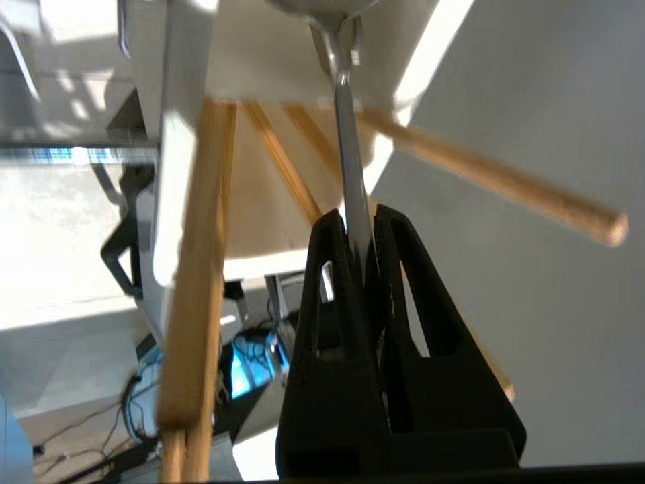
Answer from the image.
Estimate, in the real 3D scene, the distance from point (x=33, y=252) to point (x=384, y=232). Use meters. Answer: Around 0.915 m, point to point.
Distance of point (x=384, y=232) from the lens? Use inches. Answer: It's 4.8 in away.
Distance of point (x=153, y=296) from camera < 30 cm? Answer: no
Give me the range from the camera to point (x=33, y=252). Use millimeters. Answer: Looks like 837 mm.
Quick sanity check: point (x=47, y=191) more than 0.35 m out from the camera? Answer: yes
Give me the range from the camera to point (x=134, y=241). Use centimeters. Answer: I'd say 63.3 cm.
